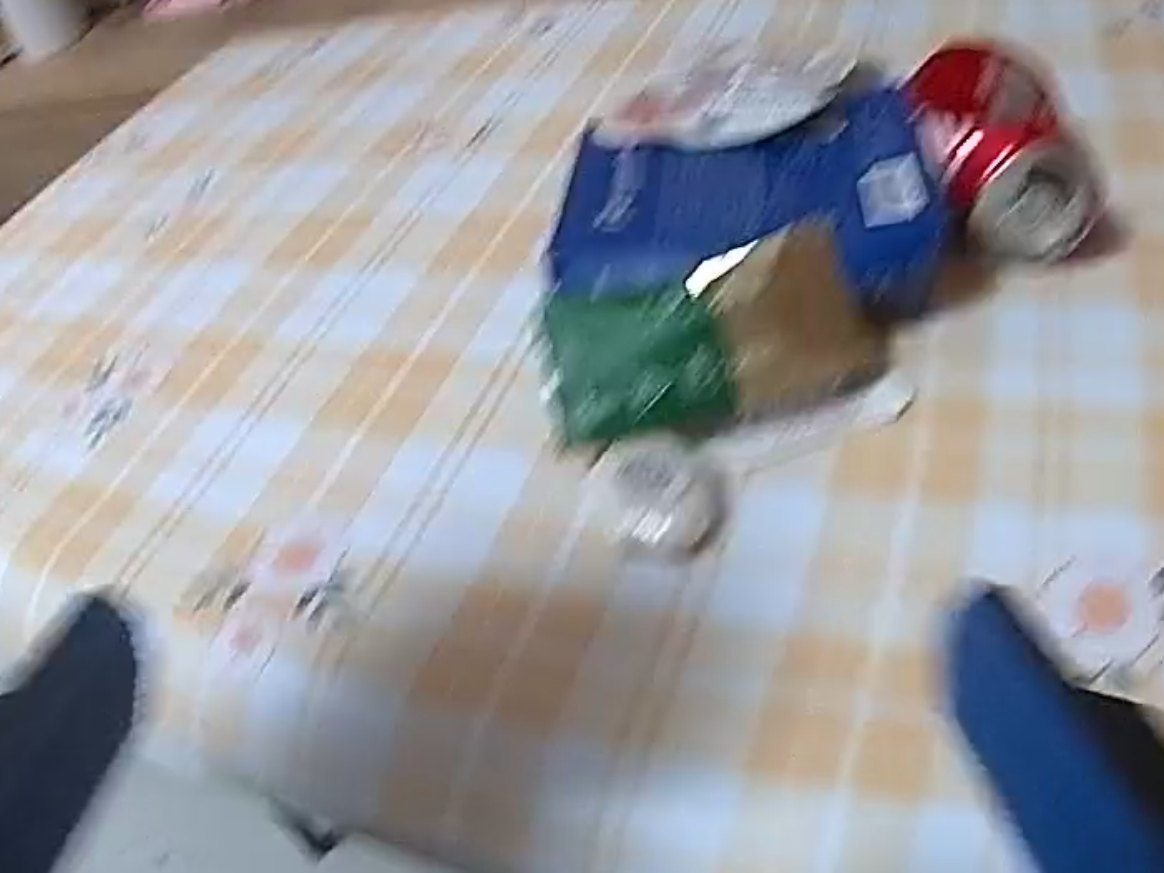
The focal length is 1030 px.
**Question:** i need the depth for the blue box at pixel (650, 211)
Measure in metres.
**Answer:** About 0.399 m.

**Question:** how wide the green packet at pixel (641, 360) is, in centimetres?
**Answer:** About 6.1 cm.

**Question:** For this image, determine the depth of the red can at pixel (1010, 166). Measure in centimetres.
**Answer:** About 34.7 cm.

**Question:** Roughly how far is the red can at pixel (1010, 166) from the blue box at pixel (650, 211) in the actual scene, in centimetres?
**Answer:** About 14.1 cm.

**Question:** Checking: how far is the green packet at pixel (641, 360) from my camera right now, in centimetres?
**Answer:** About 34.0 cm.

